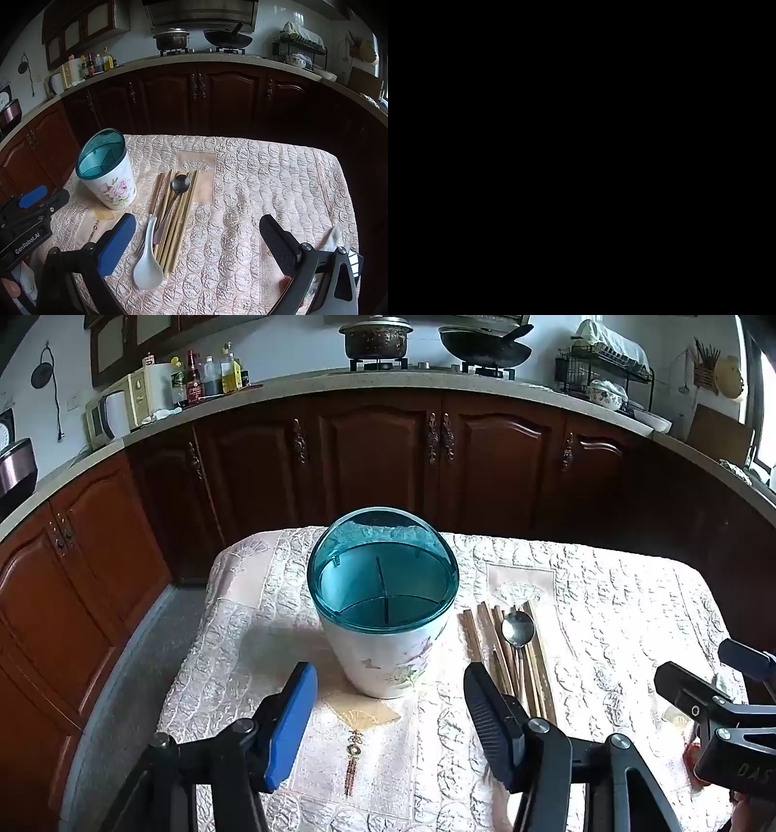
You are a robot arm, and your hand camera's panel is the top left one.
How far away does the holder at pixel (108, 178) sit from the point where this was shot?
About 9.0 inches
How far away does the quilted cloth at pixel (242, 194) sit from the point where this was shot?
About 12.3 inches
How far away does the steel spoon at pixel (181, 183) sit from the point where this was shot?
About 12.4 inches
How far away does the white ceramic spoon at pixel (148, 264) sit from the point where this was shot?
About 8.3 inches
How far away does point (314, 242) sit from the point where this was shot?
About 8.0 inches
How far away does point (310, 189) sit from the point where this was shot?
About 11.5 inches
